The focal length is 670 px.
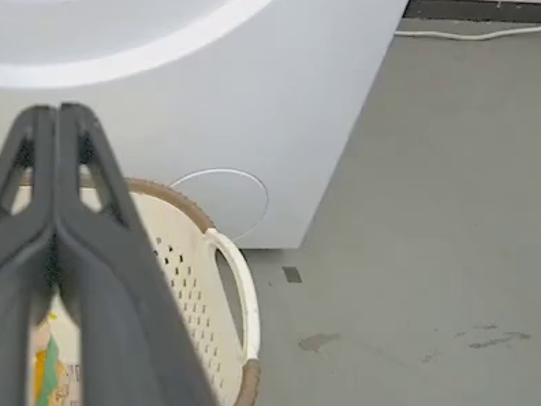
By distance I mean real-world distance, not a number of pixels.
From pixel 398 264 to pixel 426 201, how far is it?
12.8 cm

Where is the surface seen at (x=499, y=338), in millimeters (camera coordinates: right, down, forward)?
(220, 132, 792)

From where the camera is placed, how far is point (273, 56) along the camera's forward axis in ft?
1.829

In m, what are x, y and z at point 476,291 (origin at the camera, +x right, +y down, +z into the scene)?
(0.211, 0.091, 0.831)

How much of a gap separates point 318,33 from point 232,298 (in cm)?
27.5

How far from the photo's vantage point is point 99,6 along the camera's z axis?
19.47 inches

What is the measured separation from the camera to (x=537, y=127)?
1.102m

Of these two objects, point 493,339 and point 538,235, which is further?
point 538,235

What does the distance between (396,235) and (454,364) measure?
0.539 feet

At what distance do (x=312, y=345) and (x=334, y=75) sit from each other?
0.274 m

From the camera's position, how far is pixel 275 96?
0.590 metres

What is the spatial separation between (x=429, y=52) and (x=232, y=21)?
0.744 m

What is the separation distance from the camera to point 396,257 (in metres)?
0.836

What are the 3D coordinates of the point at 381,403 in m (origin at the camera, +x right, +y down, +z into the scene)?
(0.092, 0.179, 0.693)

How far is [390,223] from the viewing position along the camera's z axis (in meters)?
0.874

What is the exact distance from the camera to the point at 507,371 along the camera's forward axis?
76.4 centimetres

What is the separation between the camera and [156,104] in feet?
1.831

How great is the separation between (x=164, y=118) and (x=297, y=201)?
183 millimetres

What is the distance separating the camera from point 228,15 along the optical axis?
1.723ft
